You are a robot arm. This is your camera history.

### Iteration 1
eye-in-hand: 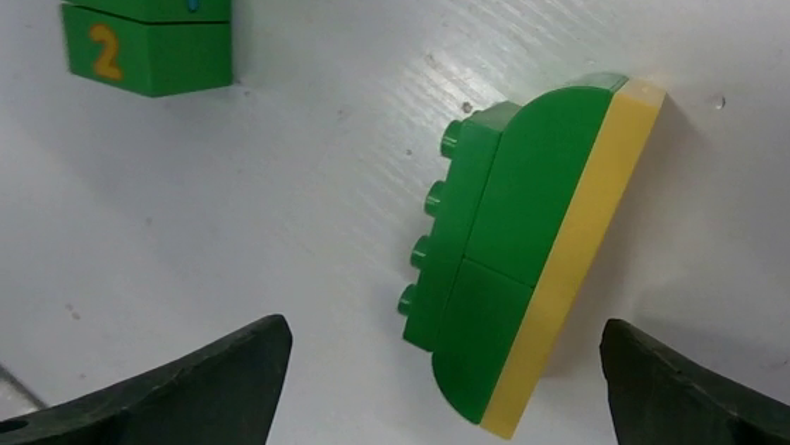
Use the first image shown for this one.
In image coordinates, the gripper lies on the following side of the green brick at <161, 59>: right.

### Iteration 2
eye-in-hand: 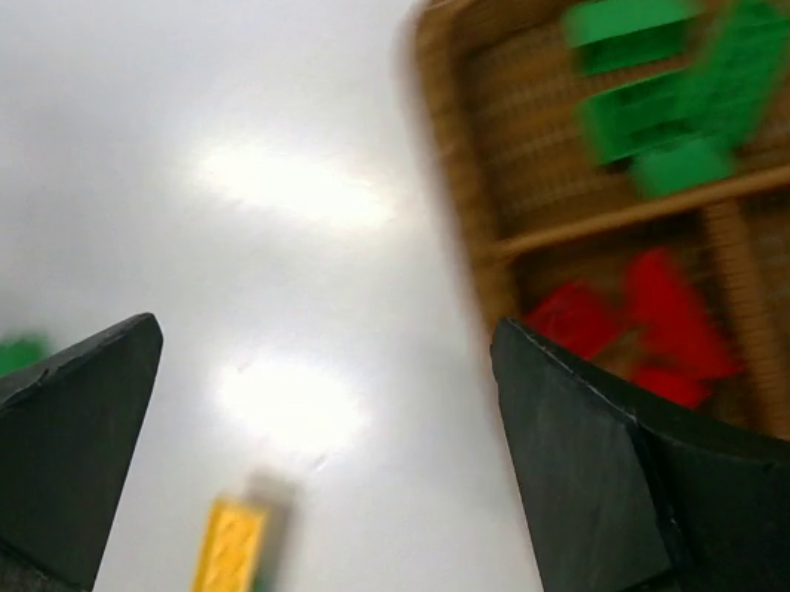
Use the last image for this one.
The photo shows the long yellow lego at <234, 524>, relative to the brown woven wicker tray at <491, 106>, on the left.
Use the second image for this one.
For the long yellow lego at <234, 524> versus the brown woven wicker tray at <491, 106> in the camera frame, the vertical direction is down.
